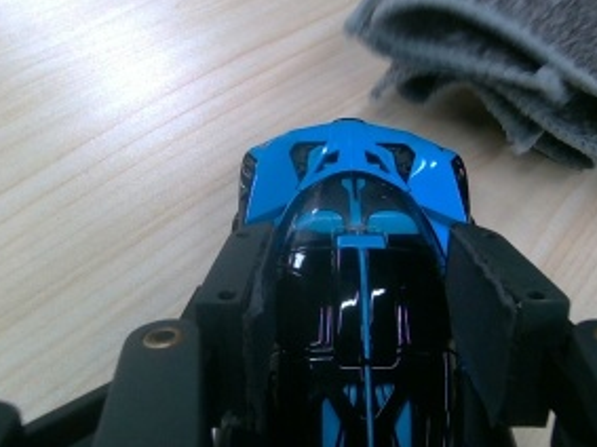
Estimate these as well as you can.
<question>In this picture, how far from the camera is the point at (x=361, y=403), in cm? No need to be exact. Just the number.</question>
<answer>8</answer>
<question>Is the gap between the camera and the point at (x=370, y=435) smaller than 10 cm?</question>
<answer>Yes</answer>
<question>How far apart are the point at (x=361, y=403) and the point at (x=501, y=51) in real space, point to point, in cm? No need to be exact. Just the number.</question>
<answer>12</answer>
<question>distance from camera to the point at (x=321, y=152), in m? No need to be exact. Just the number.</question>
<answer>0.13</answer>
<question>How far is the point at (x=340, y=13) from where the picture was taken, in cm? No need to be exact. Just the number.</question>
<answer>22</answer>
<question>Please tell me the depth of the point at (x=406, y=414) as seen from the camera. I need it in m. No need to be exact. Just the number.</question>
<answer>0.08</answer>
